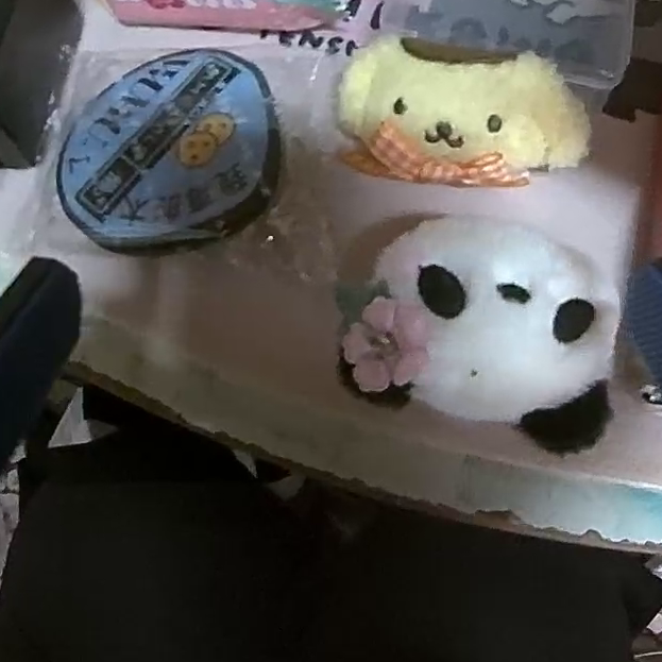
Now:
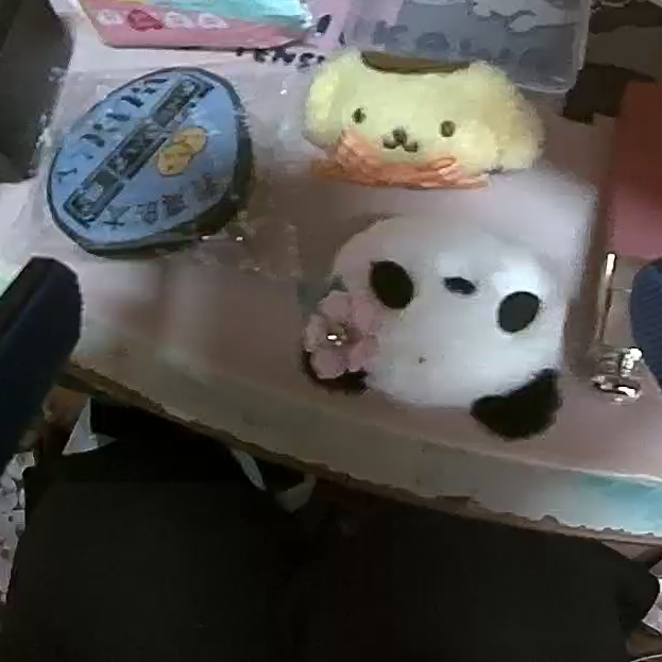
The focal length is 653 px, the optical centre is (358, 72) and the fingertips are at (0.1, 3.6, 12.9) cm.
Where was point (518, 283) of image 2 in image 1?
[573, 290]
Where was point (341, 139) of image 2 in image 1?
[379, 131]
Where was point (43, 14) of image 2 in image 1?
out of view
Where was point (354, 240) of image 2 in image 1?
[398, 242]
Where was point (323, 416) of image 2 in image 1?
[361, 430]
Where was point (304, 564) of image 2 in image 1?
[305, 566]
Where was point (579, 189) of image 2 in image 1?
[623, 190]
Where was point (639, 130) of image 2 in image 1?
out of view
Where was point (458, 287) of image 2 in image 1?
[512, 294]
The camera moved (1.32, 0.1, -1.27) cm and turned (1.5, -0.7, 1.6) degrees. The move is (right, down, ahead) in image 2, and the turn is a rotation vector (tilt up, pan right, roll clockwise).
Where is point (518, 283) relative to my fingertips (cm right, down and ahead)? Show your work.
Same point in image 1: (573, 290)
Lens distortion: too large to triangulate
Estimated depth ≈ 14.4 cm
Right of the camera ≈ 3.7 cm
Down from the camera ≈ 4.9 cm
Offset = (right, down, depth) − fingertips = (3.7, 4.9, 14.4) − (0.1, 3.6, 12.9) = (3.6, 1.3, 1.5) cm
If I closed now, would that point be between the fingertips? maybe
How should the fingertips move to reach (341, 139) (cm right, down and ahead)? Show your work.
Same point in image 1: (379, 131)
Lens distortion: small
With the camera's turn undone = (379, 131) rotated by (-1.5, 0.7, -1.6) degrees = (389, 148)
Disparity in x = 389 − 341 = 48 px
Pixels from centre = 389 − 358 = 31 px
Depth = (focal length × move right − pixels from centre × move ahead) / disparity = (653 × 1.32 − 31 × (-1.27)) / 48 = (861.96 − (-39.37)) / 48 = 901.33 / 48 = 18.8 cm
Right of the camera = (x − centre x) × depth / focal length = (341 − 358) × 18.8 / 653 = -0.5 cm
Down from the camera = (y − centre y) × depth / focal length = (139 − 72) × 18.8 / 653 = 1.9 cm
Offset = (right, down, depth) − fingertips = (-0.5, 1.9, 18.8) − (0.1, 3.6, 12.9) = (-0.6, -1.7, 5.9) cm
If I closed now, would that point be between the fingertips? no
